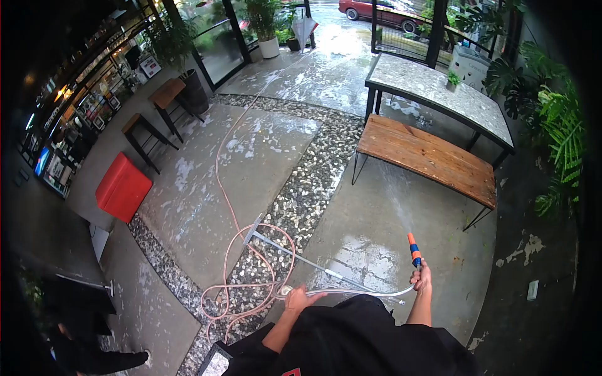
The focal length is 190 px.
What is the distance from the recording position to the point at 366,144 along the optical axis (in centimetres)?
113.1

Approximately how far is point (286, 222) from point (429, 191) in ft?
4.080

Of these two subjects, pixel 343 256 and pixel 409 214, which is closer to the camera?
pixel 409 214

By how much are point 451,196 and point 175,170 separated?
9.745 feet

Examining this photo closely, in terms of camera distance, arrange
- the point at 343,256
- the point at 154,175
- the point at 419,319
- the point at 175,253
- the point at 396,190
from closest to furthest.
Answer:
1. the point at 419,319
2. the point at 396,190
3. the point at 343,256
4. the point at 175,253
5. the point at 154,175

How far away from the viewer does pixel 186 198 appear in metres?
1.756

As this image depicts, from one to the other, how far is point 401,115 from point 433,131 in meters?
0.480

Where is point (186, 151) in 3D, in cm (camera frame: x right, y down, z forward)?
(-145.7, -57.4, 210.5)

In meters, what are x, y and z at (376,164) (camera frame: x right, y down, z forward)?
(0.656, -0.276, 1.553)

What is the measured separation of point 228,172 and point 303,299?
1603mm

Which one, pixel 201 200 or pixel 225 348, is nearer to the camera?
pixel 225 348

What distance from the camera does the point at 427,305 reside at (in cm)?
37.1

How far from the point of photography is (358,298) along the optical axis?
16.00 inches

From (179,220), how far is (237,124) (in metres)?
1.325

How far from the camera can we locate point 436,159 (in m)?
1.018

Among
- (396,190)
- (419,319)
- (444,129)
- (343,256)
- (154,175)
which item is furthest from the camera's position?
(154,175)

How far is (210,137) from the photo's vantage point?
7.003 ft

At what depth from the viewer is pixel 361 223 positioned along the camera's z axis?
1393 mm

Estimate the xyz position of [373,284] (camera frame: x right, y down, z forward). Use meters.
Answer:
(0.501, 0.601, 1.147)

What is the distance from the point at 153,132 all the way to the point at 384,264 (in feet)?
10.146

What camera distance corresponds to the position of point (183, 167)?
1989 millimetres

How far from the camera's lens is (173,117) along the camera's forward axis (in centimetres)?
200.9

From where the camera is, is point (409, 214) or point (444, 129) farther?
point (444, 129)
